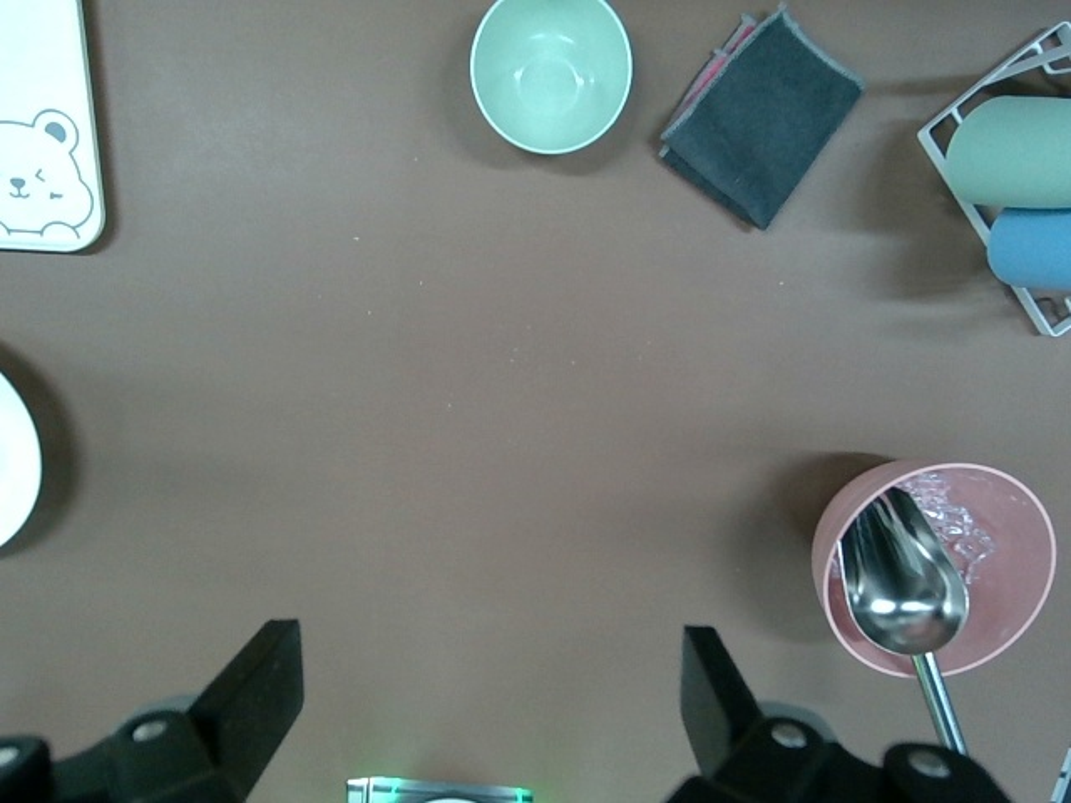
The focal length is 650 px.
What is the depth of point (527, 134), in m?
0.523
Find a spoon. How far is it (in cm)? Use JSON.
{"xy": [906, 586], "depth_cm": 56.3}
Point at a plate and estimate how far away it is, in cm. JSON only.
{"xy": [20, 447], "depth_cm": 56.2}
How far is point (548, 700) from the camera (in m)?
0.659
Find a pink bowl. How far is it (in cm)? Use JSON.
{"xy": [1009, 589], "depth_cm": 58.2}
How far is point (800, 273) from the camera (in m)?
0.571
